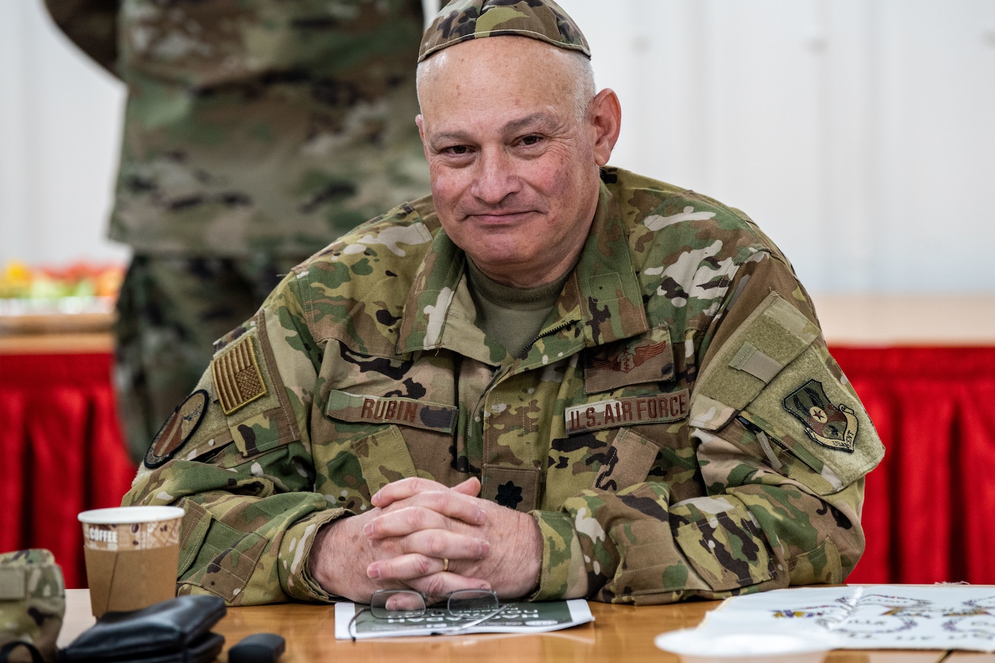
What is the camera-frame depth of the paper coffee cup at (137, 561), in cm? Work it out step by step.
Opposite edges: (130, 506), (130, 610)
True size across the line of sight ≈ 8.4 cm
Size in the image = 610 - 506 = 104 px
Focal length ≈ 4380 px
Depth = focal length * true size / size in the image = 4380 * 8.4 / 104 = 353.8 cm
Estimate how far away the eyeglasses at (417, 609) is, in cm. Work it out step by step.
Opposite edges: (348, 621), (505, 609)
True size across the line of sight ≈ 13.2 cm
Size in the image = sqrt((505 - 348)^2 + (621 - 609)^2) = 157 px
Depth = focal length * true size / size in the image = 4380 * 13.2 / 157 = 368.3 cm
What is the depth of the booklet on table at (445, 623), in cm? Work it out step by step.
Opposite edges: (334, 620), (593, 616)
True size across the line of sight ≈ 21.6 cm
Size in the image = sqrt((593 - 334)^2 + (620 - 616)^2) = 259 px
Depth = focal length * true size / size in the image = 4380 * 21.6 / 259 = 365.3 cm
